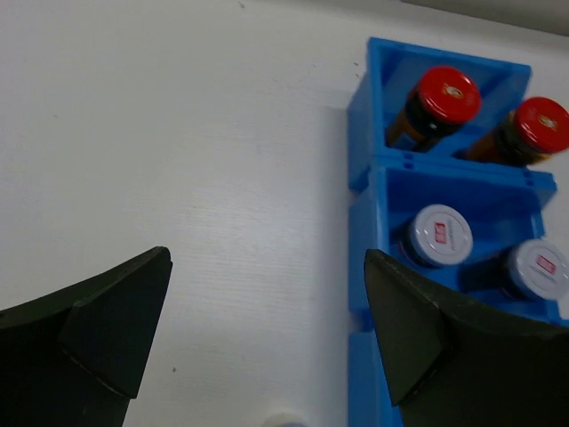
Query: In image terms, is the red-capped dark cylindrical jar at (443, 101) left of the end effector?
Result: nope
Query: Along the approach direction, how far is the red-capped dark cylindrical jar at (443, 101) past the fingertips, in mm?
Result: 224 millimetres
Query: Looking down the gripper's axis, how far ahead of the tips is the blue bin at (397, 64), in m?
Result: 0.32 metres
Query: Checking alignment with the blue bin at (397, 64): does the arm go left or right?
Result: right
